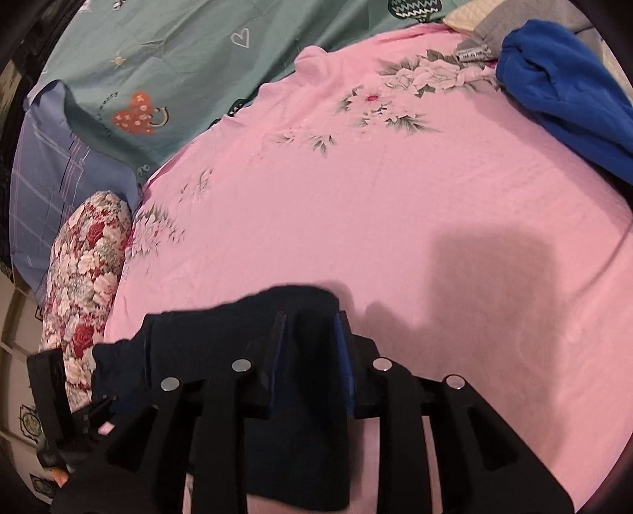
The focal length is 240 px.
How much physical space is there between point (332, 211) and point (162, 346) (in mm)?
199

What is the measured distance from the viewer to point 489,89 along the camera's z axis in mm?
188

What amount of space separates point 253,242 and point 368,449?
0.220 metres

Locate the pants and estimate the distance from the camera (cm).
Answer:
[301,380], 12.6 cm

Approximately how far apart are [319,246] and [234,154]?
277 mm

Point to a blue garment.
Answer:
(562, 91)

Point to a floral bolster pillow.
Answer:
(87, 277)

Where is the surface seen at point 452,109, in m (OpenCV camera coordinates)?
(0.157, -0.167, 0.205)

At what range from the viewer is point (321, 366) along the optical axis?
0.129 meters

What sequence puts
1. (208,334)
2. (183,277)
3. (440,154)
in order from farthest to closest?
(183,277), (440,154), (208,334)

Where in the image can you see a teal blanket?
[166, 67]

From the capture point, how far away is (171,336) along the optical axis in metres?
0.178

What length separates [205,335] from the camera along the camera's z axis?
16.6 cm

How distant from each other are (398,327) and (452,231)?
0.077 metres

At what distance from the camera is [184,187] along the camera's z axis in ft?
1.408

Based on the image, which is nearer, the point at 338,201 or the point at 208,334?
the point at 208,334

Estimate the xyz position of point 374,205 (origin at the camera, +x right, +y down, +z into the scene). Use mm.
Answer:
(52, -44, 198)

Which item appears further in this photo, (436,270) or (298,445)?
(436,270)

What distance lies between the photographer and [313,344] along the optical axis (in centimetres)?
13.6

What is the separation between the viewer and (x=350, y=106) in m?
0.295

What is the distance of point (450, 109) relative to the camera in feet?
0.679
